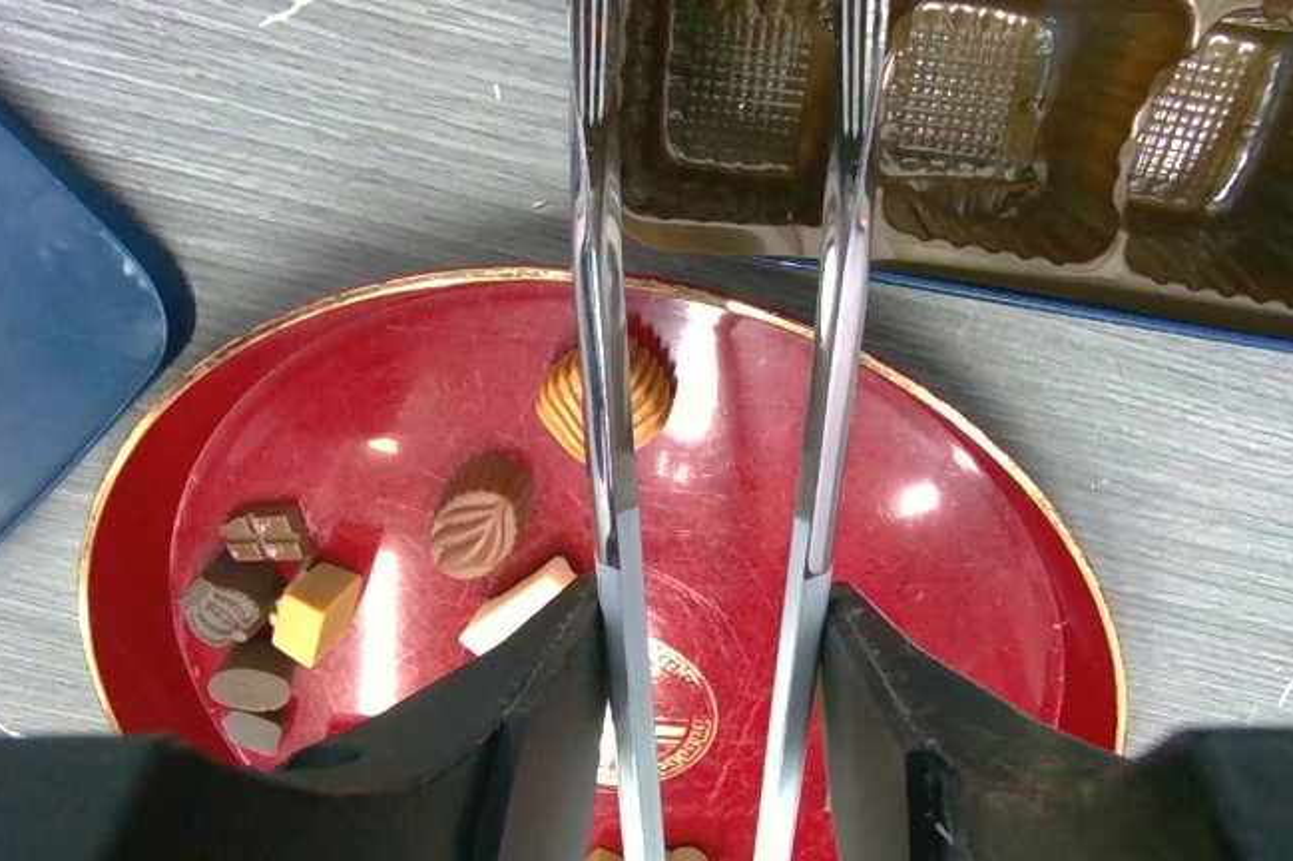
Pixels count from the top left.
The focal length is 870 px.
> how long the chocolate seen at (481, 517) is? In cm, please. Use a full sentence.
The span of the chocolate seen at (481, 517) along its longest direction is 3.7 centimeters.
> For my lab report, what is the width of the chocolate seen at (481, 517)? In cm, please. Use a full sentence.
The chocolate seen at (481, 517) is approximately 2.1 centimeters in width.
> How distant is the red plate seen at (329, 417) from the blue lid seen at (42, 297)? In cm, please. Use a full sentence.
In the real scene, the blue lid seen at (42, 297) and the red plate seen at (329, 417) are separated by 7.5 centimeters, point to point.
